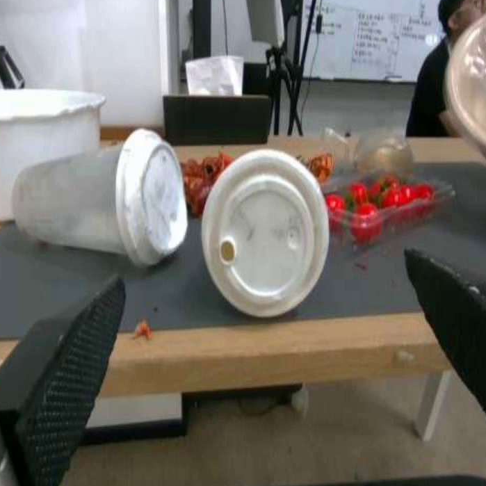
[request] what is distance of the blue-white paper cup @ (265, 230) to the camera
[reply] 22.7 centimetres.
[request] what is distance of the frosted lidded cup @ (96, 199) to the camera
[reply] 27.0 centimetres.
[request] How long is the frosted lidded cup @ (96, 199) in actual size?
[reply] 15.5 centimetres.
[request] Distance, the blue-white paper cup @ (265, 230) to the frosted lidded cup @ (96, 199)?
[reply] 13.9 centimetres.
